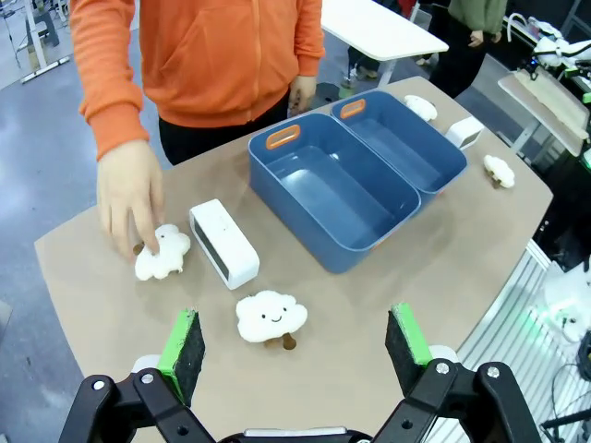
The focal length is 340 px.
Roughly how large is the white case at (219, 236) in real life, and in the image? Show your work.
Real span: about 13.8 cm
Endpoints: (199, 205), (249, 281)
Span in pixels = sqrt((249 - 199)^2 + (281 - 205)^2) = 91 px
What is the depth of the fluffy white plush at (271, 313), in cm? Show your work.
Real span: about 9.6 cm
Endpoints: (238, 323), (302, 305)
Span in pixels = sqrt((302 - 238)^2 + (323 - 305)^2) = 66 px
Depth = focal length * real span / span in pixels = 340 * 9.6 / 66 = 49.5 cm
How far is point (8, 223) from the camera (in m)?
1.378
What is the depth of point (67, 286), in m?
0.456
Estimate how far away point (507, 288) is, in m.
0.777
